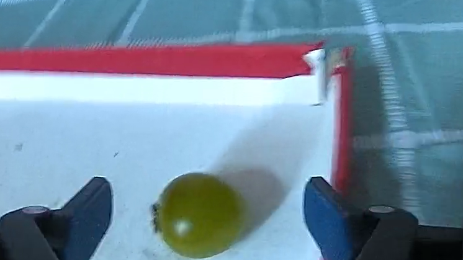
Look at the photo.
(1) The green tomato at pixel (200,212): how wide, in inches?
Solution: approximately 1.3 in
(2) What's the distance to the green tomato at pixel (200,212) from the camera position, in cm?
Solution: approximately 16.7 cm
